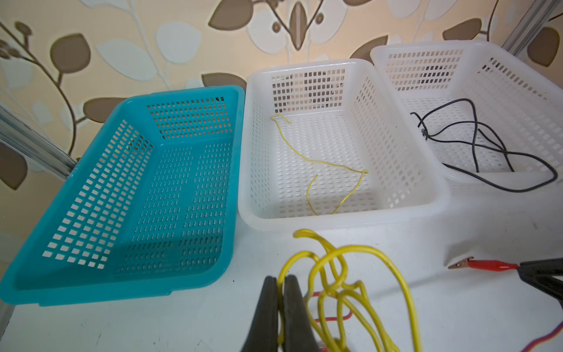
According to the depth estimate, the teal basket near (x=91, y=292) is 203 mm from the camera.
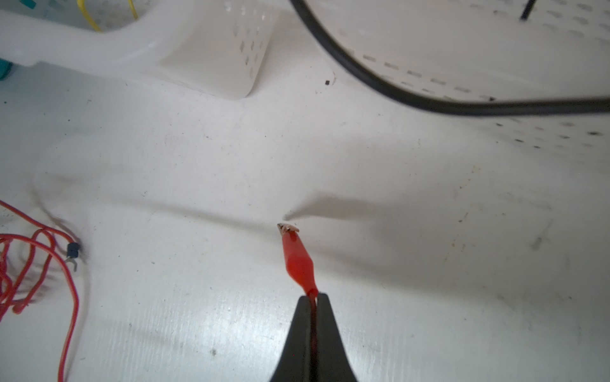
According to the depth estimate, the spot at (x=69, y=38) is 74 mm from the camera.
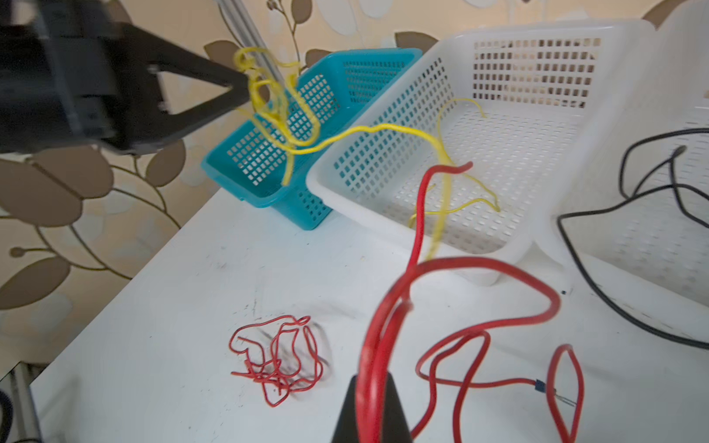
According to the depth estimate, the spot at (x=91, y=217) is 581 mm from the camera.
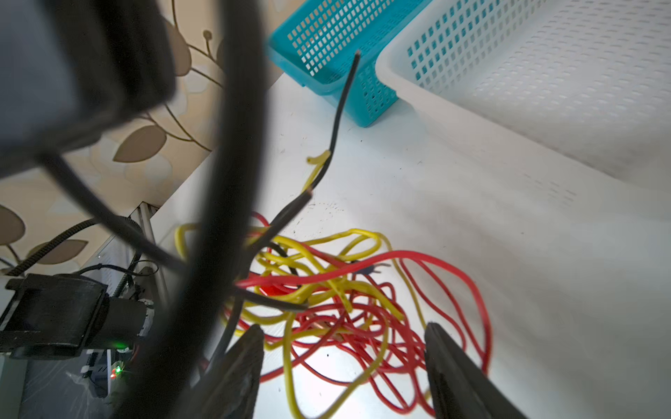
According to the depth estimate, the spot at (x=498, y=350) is 191 mm from the camera.
